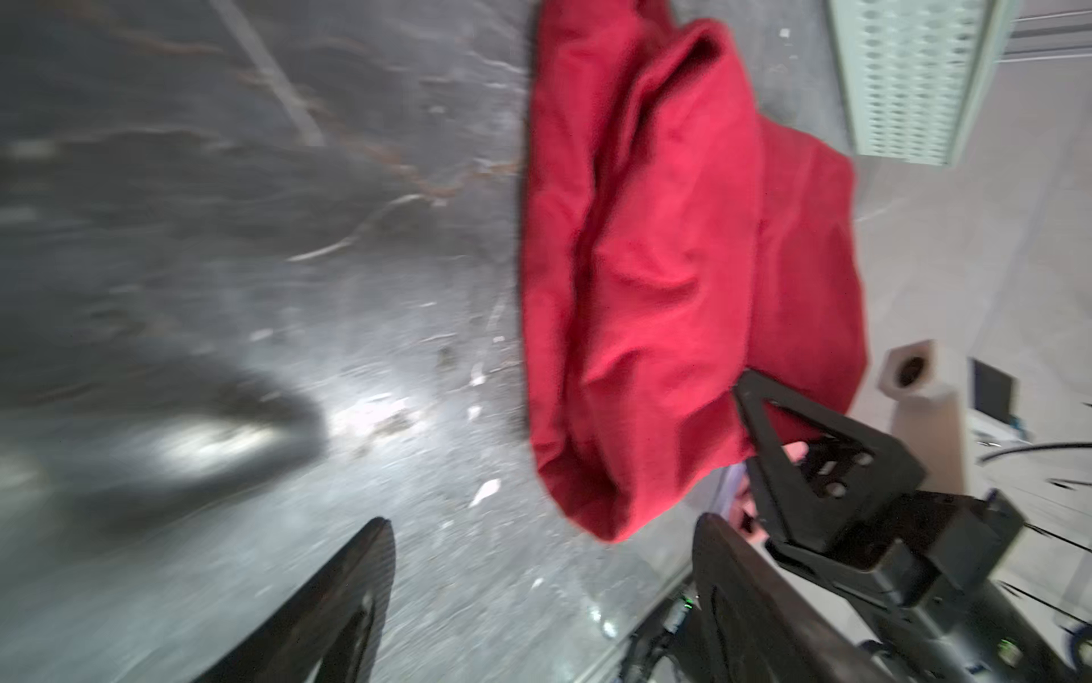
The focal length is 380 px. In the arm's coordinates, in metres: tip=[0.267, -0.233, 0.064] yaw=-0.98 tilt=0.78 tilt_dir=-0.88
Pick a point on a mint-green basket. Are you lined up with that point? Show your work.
Mint-green basket: pixel (919, 50)
Going straight down, the gripper lands at: (431, 441)
Offset right in the image ≈ 0.344 m
Offset up in the image ≈ 0.144 m
Image right, in the arm's axes = (cos(yaw), sin(yaw)) = (cos(-0.98), sin(-0.98)) = (0.557, -0.830)
Image up, in the arm's axes = (-sin(yaw), cos(yaw)) = (0.830, 0.557)
Move = offset right × image right + offset up × image up = 0.344 × (0.557, -0.830) + 0.144 × (0.830, 0.557) = (0.311, -0.205) m
New position = tip + move = (0.267, -0.233) + (0.311, -0.205) = (0.578, -0.438) m
Length of the move = √(0.311² + (-0.205)²) = 0.372 m
Lined up (within 0.02 m)? 0.372 ≥ 0.02, so no
